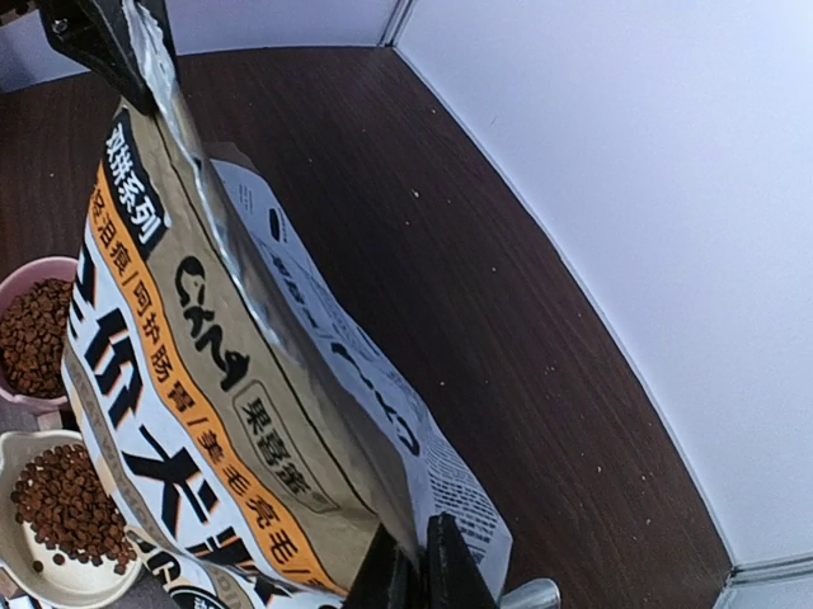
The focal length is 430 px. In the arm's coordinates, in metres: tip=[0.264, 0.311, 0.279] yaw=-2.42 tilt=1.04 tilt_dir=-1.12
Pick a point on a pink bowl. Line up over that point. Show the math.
Pink bowl: pixel (57, 267)
Spot straight below the gripper: (284, 536)
Gap right in the picture: about -0.228 m
Gap up in the picture: about 0.170 m
Picture right, in the arm's axes = (cos(yaw), sin(yaw)) = (cos(-2.42), sin(-2.42)) = (-0.751, -0.661)
Picture up, in the arm's axes = (-sin(yaw), cos(yaw)) = (0.661, -0.751)
Move = gap right * picture right + gap up * picture up = -0.228 * (-0.751, -0.661) + 0.170 * (0.661, -0.751) = (0.284, 0.023) m
New position = tip + move = (0.264, 0.311) + (0.284, 0.023) = (0.548, 0.334) m
Length of the move = sqrt(0.284^2 + 0.023^2) = 0.285 m
Already lined up (within 0.02 m)? 0.285 >= 0.02, so no
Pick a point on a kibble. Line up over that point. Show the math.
Kibble: pixel (60, 497)
Spot straight below the gripper: (284, 536)
Gap right in the picture: about -0.174 m
Gap up in the picture: about -0.004 m
Picture right, in the arm's axes = (cos(yaw), sin(yaw)) = (cos(-2.42), sin(-2.42)) = (-0.751, -0.661)
Picture up, in the arm's axes = (-sin(yaw), cos(yaw)) = (0.661, -0.751)
Move = gap right * picture right + gap up * picture up = -0.174 * (-0.751, -0.661) + (-0.004) * (0.661, -0.751) = (0.128, 0.118) m
New position = tip + move = (0.264, 0.311) + (0.128, 0.118) = (0.392, 0.429) m
Length of the move = sqrt(0.128^2 + 0.118^2) = 0.174 m
Already lined up (within 0.02 m)? 0.174 >= 0.02, so no
